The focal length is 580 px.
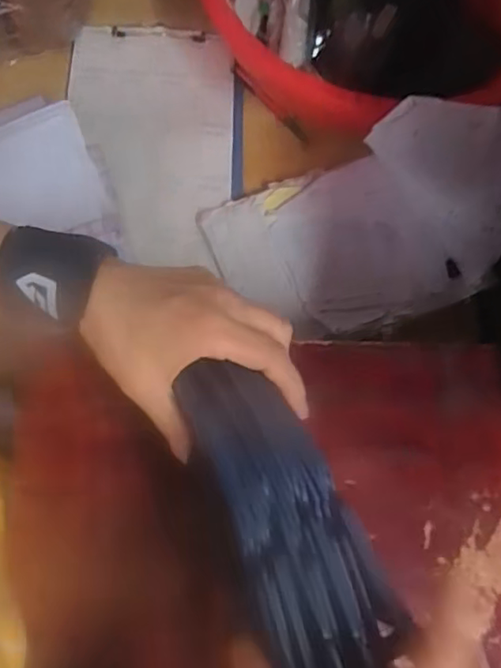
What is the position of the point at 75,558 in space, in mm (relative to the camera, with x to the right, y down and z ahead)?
(-111, 139, 348)

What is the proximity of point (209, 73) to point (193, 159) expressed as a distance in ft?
0.419

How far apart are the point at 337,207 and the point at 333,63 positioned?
18.1 centimetres

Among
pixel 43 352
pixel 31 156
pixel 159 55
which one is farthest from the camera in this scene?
pixel 159 55

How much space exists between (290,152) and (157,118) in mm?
163

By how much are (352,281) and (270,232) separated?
0.335 feet

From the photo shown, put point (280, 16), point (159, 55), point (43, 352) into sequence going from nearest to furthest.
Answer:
1. point (43, 352)
2. point (280, 16)
3. point (159, 55)

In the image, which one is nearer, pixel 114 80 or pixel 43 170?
pixel 43 170

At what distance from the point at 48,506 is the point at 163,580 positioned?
0.084 m

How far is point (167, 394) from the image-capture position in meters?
0.303

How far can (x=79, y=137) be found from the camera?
1.919ft

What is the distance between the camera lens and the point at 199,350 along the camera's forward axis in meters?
0.292

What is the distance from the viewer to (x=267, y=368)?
0.976 ft

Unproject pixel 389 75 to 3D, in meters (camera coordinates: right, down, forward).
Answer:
(0.151, -0.300, 0.710)

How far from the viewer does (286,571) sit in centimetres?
25.8

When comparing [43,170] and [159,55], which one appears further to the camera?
[159,55]

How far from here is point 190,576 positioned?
0.354 meters

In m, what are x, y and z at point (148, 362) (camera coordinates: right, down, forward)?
(-0.055, 0.014, 0.296)

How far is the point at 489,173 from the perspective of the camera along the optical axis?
59.6 centimetres

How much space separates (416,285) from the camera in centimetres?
66.6

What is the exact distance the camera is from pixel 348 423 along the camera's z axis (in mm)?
391

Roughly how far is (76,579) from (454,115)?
0.508m

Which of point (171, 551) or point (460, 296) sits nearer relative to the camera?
point (171, 551)
